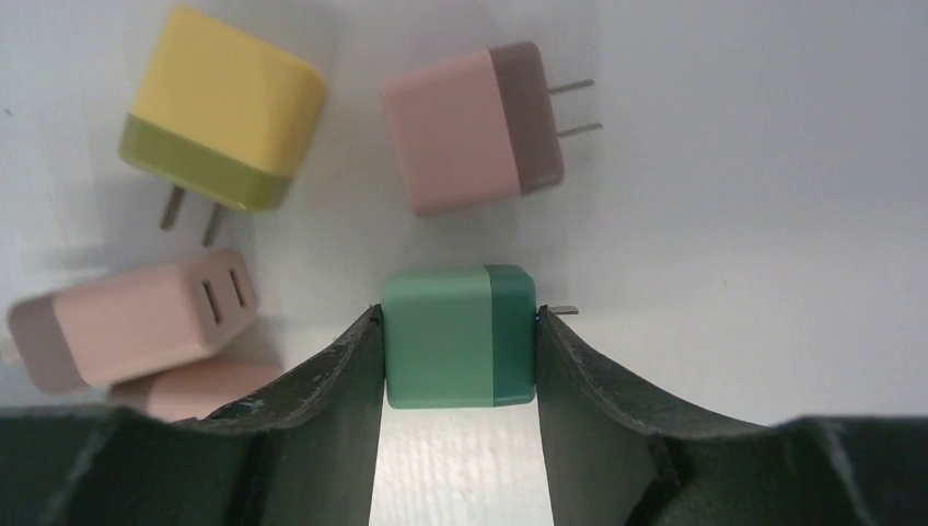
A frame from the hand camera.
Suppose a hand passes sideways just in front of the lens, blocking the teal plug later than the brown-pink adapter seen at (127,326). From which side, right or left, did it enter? Left.
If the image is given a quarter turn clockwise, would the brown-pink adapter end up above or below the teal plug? Above.
